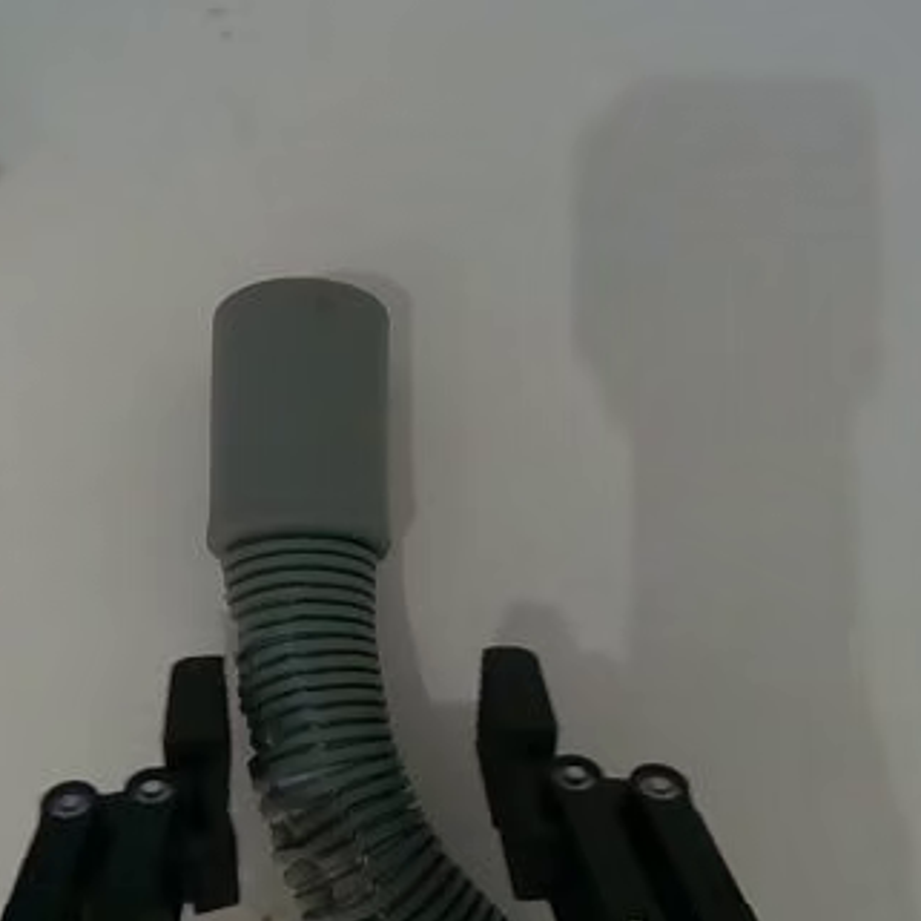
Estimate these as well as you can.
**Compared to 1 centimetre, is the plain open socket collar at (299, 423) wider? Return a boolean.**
true

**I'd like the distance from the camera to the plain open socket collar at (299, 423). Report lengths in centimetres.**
17.4 centimetres

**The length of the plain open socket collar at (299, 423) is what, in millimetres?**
42 millimetres

